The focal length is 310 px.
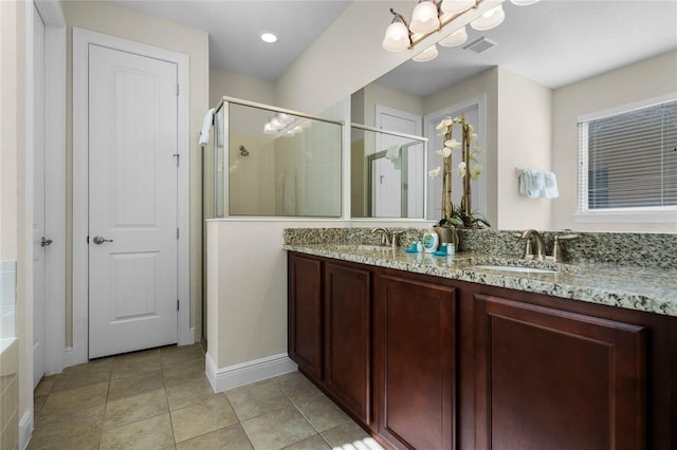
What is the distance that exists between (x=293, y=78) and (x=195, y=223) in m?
1.86

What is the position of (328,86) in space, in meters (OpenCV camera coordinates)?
(-0.09, -1.23, 2.76)

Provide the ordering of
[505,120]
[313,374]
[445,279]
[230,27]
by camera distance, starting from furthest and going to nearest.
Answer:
[230,27]
[313,374]
[505,120]
[445,279]

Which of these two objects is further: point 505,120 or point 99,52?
point 99,52

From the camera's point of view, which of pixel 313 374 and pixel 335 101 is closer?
pixel 313 374

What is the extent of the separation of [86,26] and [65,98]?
2.02 feet

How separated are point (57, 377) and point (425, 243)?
2.62m

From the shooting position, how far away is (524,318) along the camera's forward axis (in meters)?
0.85

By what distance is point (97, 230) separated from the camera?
2.46m

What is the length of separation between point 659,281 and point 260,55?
3496 millimetres

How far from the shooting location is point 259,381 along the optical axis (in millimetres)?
2070

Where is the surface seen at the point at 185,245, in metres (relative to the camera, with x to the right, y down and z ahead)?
(-1.35, 0.18, 2.76)

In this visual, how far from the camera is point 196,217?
9.23 ft

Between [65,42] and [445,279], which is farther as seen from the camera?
[65,42]

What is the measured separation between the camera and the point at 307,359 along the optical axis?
198 cm

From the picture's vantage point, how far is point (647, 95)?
104cm

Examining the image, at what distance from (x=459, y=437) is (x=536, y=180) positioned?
3.36 feet

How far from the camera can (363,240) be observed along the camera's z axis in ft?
7.65

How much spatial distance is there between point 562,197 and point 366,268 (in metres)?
0.85

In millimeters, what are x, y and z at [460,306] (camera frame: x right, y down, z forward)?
(399, 268, 1022)

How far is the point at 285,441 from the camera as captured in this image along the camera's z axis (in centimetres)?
150

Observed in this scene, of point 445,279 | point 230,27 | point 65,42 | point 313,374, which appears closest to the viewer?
point 445,279

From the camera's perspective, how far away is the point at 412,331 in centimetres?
120
